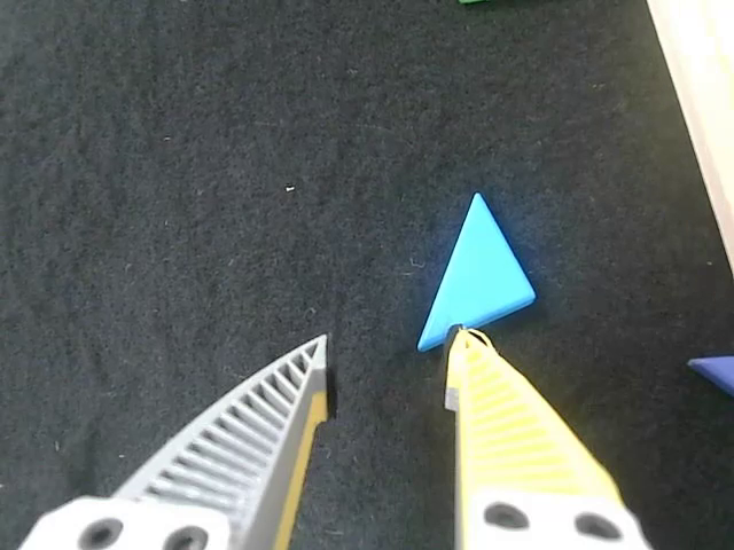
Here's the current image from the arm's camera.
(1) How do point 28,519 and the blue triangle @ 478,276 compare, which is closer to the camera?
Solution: the blue triangle @ 478,276
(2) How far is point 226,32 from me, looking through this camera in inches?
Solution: 7.5 inches
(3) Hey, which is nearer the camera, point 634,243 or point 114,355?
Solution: point 634,243
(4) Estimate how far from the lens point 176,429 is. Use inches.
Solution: 6.3 inches
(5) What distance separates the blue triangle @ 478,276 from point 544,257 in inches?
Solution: 0.8 inches
